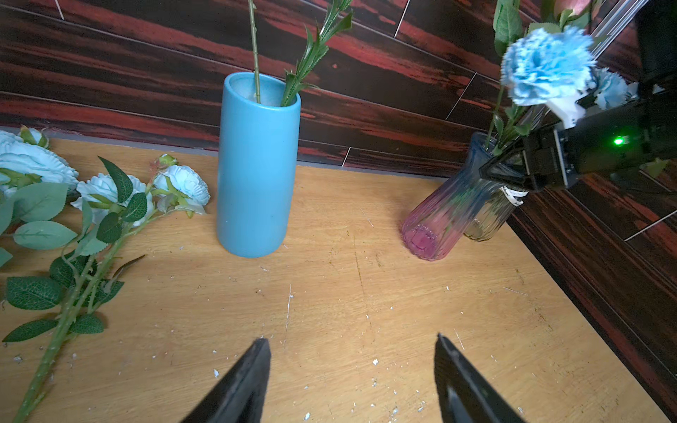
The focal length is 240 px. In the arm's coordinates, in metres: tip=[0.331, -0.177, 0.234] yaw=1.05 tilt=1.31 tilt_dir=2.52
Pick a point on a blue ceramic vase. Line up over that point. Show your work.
Blue ceramic vase: at (256, 164)
Going straight down, the gripper lands: below the picture
Error right in the picture: about -0.077 m
Error up in the picture: about 0.179 m
Picture right, in the arm's axes = (cos(yaw), sin(yaw)) = (cos(1.05), sin(1.05)) = (0.498, 0.867)
Picture up, in the arm's axes = (-sin(yaw), cos(yaw)) = (-0.867, 0.498)
Move = error right * picture right + error up * picture up = -0.077 * (0.498, 0.867) + 0.179 * (-0.867, 0.498) = (-0.194, 0.022) m
Goal = tip + move = (0.331, -0.177) + (-0.194, 0.022) = (0.137, -0.155) m
Length of the move = sqrt((-0.194)^2 + 0.022^2) = 0.195 m
Lined up already (within 0.02 m)? 0.195 >= 0.02, so no
